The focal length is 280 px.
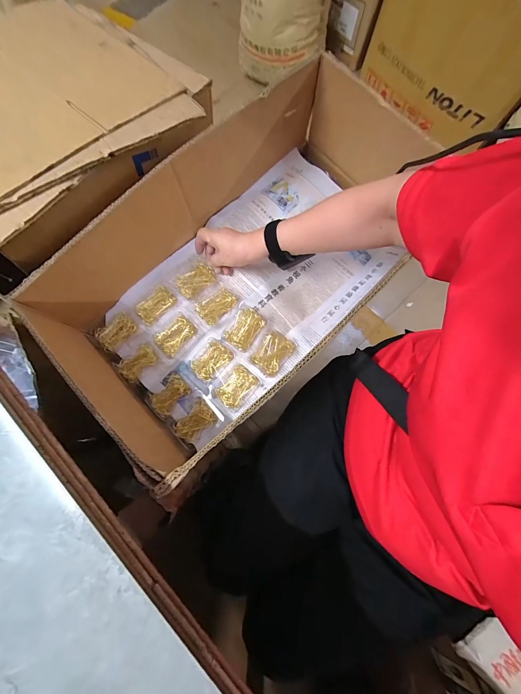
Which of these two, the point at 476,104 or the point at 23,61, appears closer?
the point at 23,61

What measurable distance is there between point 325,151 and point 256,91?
1.258 meters

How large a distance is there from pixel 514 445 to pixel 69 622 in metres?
0.378

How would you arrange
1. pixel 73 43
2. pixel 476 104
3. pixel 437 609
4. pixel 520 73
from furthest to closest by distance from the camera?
1. pixel 476 104
2. pixel 520 73
3. pixel 73 43
4. pixel 437 609

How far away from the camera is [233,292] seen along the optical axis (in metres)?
0.535

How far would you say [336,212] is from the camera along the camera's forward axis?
35.7cm

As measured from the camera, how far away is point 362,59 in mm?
1250

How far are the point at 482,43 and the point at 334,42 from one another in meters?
0.691

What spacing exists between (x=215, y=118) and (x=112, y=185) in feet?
4.290

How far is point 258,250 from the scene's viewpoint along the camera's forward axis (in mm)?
441

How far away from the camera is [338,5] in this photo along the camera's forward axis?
122.3 centimetres

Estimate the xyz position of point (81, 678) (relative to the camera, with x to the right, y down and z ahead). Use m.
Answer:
(-0.151, 0.280, 0.237)

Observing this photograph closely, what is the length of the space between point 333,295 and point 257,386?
22.2 cm

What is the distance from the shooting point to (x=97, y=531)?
10.04 inches

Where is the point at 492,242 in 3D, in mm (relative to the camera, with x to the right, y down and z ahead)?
(158, -72, 191)

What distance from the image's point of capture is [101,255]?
0.429 m

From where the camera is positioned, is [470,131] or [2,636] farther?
[470,131]

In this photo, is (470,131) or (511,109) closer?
(511,109)

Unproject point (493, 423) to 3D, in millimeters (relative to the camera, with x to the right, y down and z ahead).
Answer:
(158, 52, 189)

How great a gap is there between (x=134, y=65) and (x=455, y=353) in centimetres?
67.9

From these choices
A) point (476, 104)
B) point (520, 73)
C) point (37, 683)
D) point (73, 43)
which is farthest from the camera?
point (476, 104)

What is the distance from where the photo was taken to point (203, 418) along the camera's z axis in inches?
18.78

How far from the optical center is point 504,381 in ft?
0.607
